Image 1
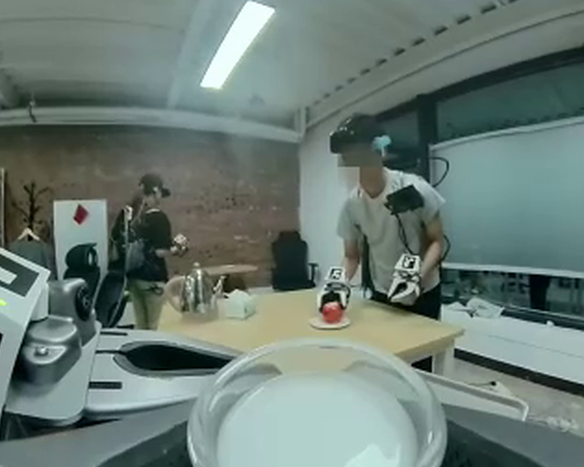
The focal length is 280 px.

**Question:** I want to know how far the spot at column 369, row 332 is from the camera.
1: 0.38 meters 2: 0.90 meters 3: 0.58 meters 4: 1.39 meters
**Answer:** 2

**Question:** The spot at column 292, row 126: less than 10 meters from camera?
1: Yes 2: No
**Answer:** 1

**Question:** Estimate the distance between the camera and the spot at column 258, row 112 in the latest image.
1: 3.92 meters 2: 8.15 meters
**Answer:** 1

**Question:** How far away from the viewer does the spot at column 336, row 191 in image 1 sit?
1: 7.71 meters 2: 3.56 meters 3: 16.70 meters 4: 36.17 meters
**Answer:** 2

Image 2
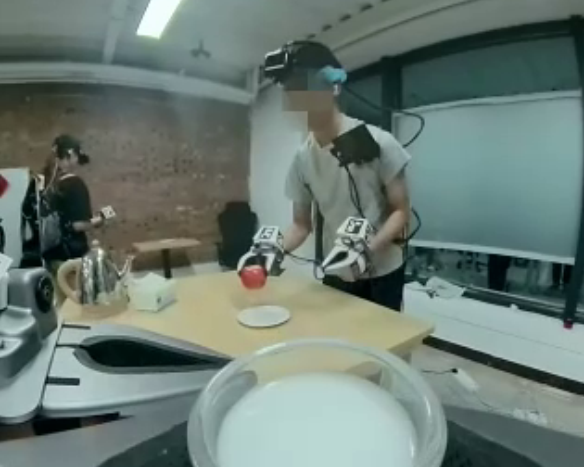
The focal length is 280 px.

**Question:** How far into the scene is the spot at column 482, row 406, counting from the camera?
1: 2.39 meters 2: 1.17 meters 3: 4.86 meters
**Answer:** 2

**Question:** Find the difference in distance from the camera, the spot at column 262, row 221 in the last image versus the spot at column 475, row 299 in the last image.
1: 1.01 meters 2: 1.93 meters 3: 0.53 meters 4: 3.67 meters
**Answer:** 2

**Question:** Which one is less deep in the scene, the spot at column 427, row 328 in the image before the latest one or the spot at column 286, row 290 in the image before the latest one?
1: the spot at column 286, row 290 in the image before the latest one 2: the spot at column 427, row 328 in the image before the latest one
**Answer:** 2

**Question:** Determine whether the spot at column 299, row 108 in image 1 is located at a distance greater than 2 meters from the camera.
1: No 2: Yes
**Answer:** 2

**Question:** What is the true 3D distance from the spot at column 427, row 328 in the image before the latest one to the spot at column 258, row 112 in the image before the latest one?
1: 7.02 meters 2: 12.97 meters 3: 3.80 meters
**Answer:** 3

